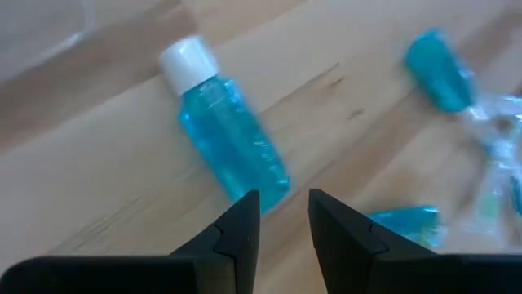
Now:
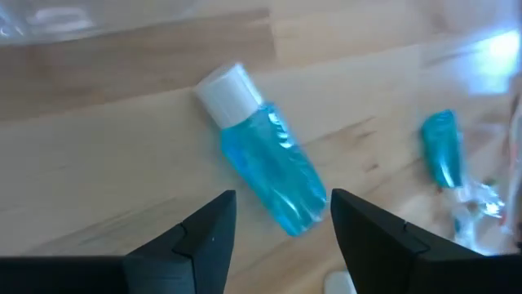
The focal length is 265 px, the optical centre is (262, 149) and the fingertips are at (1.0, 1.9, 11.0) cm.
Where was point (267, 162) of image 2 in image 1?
[222, 140]
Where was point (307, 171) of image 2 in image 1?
[263, 144]
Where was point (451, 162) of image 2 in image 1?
[454, 84]
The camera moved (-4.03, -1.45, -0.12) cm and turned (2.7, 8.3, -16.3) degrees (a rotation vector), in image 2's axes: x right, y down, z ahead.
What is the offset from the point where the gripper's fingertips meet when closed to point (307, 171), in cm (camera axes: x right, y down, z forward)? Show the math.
Same point in image 1: (263, 144)
Lens distortion: small
Without the rotation = (263, 144) rotated by (-2.7, -8.3, 16.3) degrees = (224, 151)
Disparity in x = 224 - 307 = -83 px
Pixels from centre = 224 - 262 = -38 px
Depth = (focal length × move right - pixels from centre × move ahead) / disparity = (265 × (-4.03) - (-38) × (-0.12)) / (-83) = (-1067.95 - 4.56) / (-83) = -1072.51 / (-83) = 12.9 cm
Right of the camera = (x - centre x) × depth / focal length = (307 - 262) × 12.9 / 265 = 2.2 cm
Down from the camera = (y - centre y) × depth / focal length = (171 - 149) × 12.9 / 265 = 1.1 cm
Offset = (right, down, depth) - fingertips = (2.2, 1.1, 12.9) - (1.0, 1.9, 11.0) = (1.2, -0.8, 1.9) cm
If I closed now, would that point be between the fingertips? no
